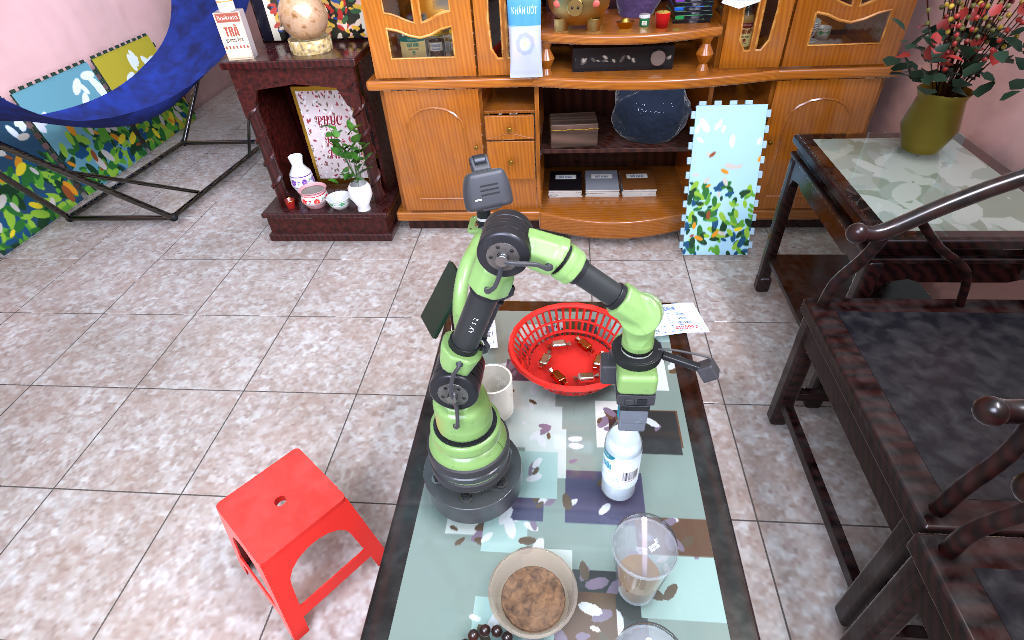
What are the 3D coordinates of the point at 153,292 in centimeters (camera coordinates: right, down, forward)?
(-154.2, -11.8, 236.2)

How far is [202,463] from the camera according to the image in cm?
166.1

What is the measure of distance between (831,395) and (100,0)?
171.60 inches

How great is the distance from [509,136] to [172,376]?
5.183ft

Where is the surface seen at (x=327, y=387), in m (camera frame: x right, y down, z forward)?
(-0.630, 0.231, 1.877)

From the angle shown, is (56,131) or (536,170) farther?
(56,131)

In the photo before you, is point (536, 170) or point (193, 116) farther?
point (193, 116)

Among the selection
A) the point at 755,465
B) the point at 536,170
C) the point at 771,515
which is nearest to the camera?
the point at 771,515

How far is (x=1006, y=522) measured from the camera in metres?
0.81

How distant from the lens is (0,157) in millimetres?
2693

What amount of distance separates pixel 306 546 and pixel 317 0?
2.00 m

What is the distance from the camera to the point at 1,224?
2663 millimetres

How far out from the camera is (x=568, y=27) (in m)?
2.07

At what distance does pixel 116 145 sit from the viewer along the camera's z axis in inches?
131.49

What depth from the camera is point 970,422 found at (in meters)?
1.09

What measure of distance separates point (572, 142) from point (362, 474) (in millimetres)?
1594

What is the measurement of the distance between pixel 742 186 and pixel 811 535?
4.575 ft

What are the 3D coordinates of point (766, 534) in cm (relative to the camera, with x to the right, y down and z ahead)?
(64.9, 54.7, 140.1)

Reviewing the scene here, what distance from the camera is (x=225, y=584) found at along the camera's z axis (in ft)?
4.51

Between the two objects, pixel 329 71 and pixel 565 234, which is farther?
pixel 565 234

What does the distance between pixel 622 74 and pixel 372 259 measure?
4.254 feet

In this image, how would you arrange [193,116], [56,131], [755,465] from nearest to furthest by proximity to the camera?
[755,465]
[56,131]
[193,116]

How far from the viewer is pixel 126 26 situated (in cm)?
351.4
